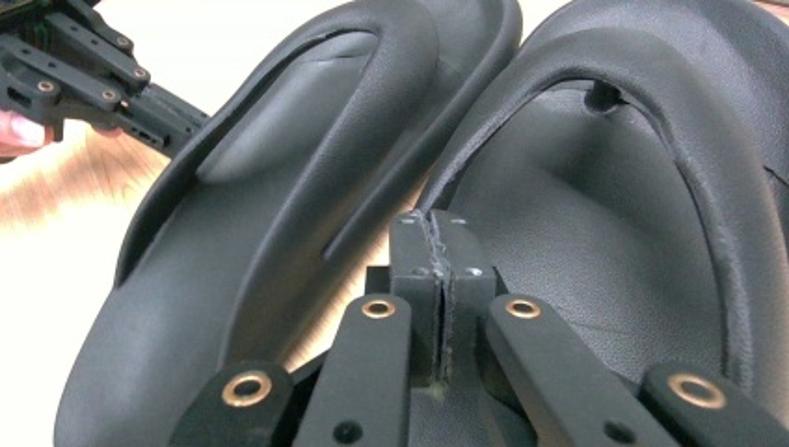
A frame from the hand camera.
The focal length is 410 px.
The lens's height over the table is 154 mm.
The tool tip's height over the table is 53 mm.
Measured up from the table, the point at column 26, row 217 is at 0 mm.
